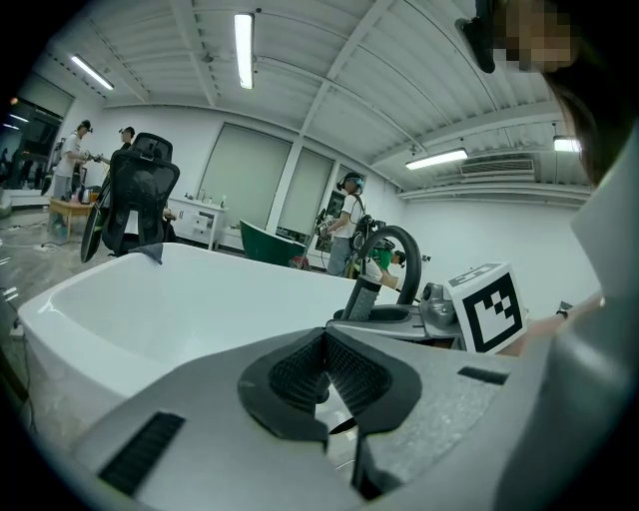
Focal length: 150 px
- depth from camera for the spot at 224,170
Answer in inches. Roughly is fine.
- 98 in.
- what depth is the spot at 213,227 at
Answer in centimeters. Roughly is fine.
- 216 cm.
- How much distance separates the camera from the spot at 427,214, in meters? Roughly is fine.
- 3.25 m.
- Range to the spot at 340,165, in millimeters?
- 3236 mm.
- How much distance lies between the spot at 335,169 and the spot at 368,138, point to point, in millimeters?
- 987 mm.
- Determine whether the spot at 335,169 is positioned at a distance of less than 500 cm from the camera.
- Yes.
